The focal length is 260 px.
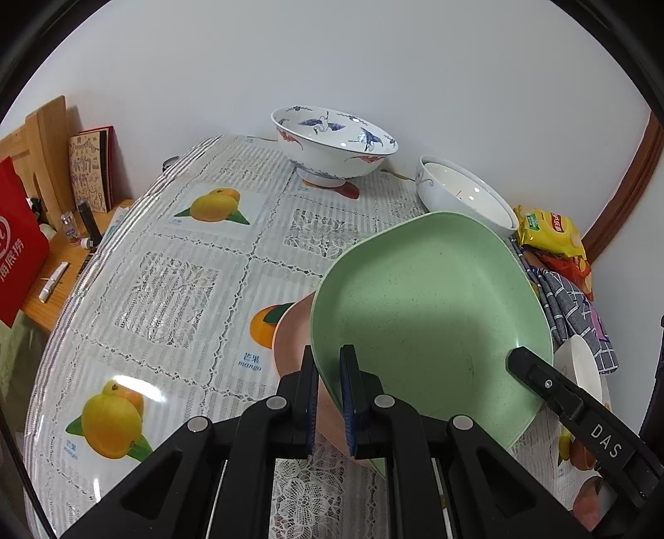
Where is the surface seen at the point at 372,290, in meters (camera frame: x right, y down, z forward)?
(0.025, 0.001, 0.146)

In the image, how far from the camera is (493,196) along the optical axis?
1.241 feet

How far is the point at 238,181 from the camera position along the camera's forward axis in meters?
0.293

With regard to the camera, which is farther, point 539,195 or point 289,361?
point 539,195

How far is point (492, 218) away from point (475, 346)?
340 millimetres

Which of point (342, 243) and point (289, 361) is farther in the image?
point (342, 243)

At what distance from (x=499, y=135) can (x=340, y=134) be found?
306 mm

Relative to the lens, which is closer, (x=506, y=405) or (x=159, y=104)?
(x=506, y=405)

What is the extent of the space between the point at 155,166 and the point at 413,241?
0.568 meters

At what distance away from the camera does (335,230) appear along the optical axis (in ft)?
0.913

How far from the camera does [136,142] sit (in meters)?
0.369

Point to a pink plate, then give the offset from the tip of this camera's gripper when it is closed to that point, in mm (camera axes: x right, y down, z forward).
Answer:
[290,335], offset (-25, -4, 35)

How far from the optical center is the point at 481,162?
0.389 meters

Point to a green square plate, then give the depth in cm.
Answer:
(432, 307), 14.7 cm

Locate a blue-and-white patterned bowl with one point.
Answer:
(332, 141)

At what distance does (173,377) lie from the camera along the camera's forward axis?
147 millimetres

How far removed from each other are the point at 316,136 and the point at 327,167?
0.446ft

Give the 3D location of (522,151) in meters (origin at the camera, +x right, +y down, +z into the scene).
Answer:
(0.389, -0.275, 0.345)

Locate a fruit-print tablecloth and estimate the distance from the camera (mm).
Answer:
[165,290], 182 mm

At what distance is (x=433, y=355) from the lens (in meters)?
0.137

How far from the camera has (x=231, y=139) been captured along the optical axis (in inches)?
14.39
